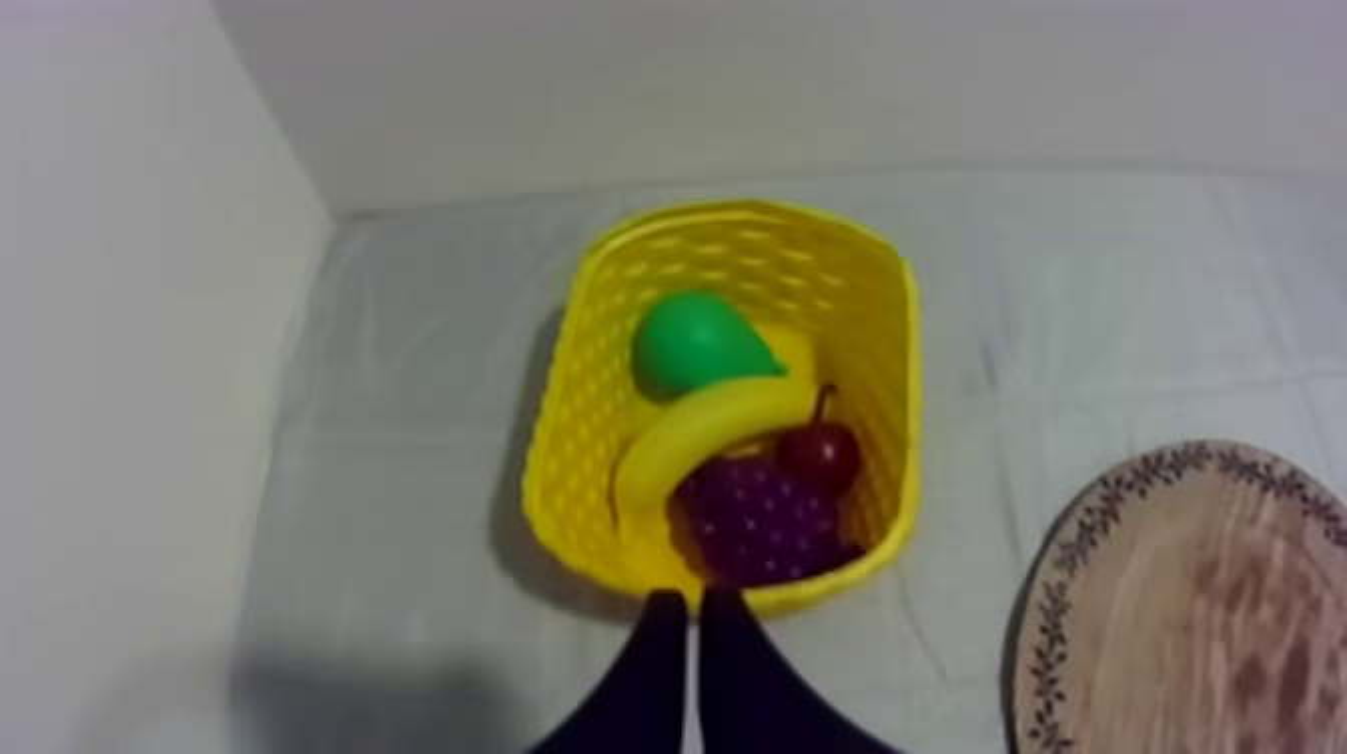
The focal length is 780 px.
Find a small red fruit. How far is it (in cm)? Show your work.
Position in the image: (820, 456)
Edge pixels: (807, 426), (859, 470)
Span in pixels = √((859 − 807)² + (470 − 426)²) = 68 px
True span ≈ 3.9 cm
Distance = focal length × true span / span in pixels = 780 × 3.9 / 68 = 44.7 cm
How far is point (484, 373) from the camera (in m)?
0.53
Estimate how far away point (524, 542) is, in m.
0.47
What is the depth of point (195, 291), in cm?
42.8
